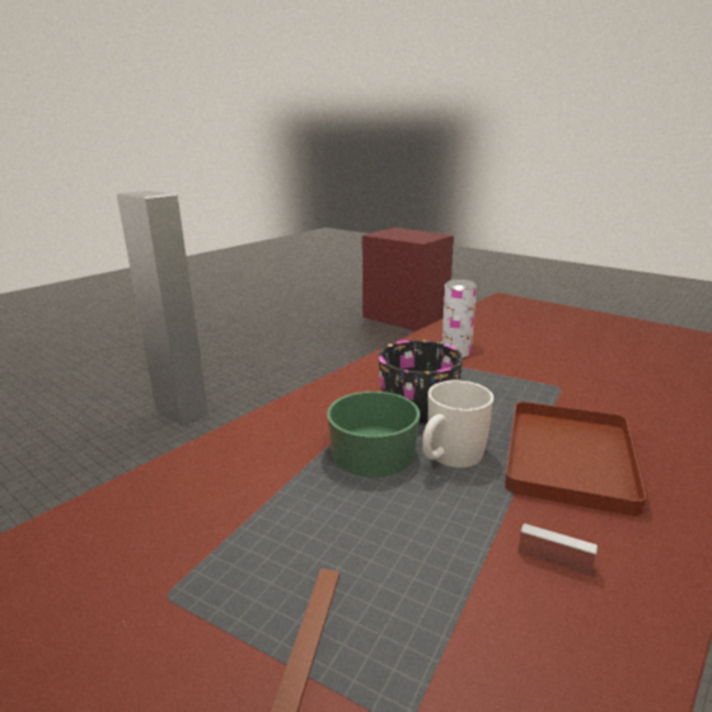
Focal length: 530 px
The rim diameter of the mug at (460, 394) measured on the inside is 7.3 cm.
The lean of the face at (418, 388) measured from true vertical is 3 degrees.
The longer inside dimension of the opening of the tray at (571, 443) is 19.0 cm.
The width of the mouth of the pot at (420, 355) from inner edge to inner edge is 11.0 cm.
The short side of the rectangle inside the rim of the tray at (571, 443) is 14.1 cm.
